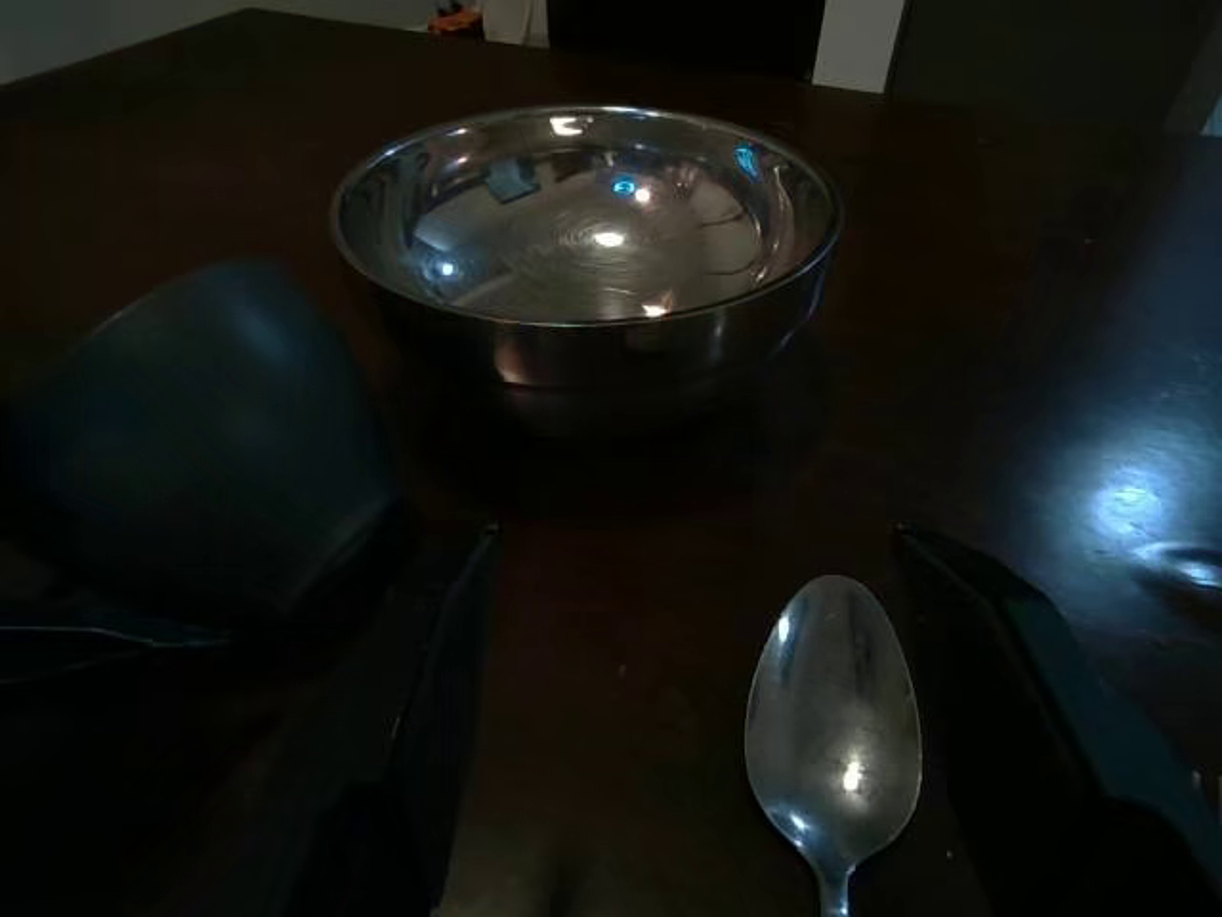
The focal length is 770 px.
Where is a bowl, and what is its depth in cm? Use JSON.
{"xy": [585, 211], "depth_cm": 29.3}
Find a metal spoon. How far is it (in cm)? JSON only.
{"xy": [835, 717], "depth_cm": 16.4}
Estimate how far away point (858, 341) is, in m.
0.31
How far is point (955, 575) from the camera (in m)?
0.09
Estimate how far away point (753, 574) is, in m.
0.22
